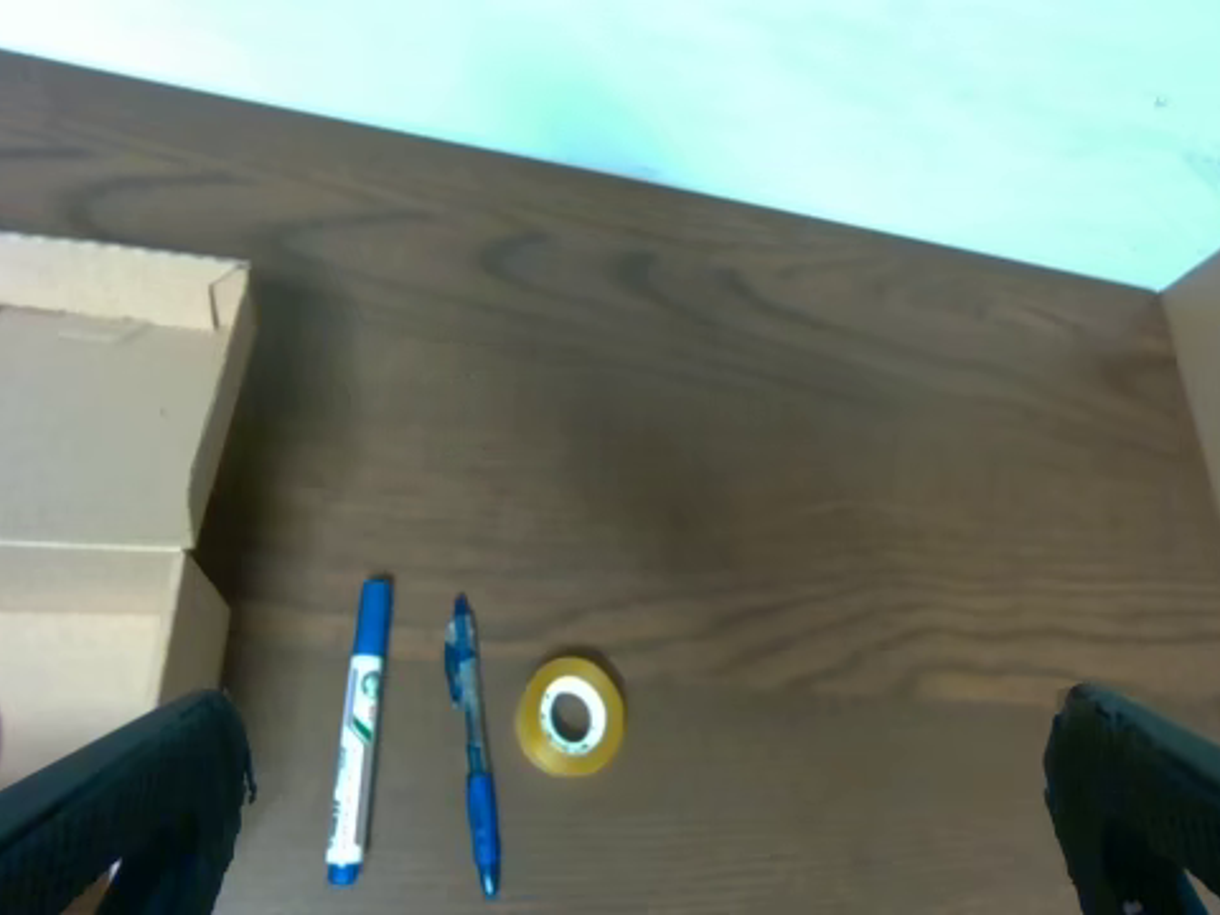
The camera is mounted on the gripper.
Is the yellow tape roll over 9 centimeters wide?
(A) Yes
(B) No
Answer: B
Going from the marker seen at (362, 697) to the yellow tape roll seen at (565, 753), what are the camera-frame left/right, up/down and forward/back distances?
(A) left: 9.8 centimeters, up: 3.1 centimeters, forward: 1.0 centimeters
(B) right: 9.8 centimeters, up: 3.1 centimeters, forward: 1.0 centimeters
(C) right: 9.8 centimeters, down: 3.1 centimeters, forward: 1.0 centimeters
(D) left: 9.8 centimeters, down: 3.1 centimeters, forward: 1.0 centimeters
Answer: C
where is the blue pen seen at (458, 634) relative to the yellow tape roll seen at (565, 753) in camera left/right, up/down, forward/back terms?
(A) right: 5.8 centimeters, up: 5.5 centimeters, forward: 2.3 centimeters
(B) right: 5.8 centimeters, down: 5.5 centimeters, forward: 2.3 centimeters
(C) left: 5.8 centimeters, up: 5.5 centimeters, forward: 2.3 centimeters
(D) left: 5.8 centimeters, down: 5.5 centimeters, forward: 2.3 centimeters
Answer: C
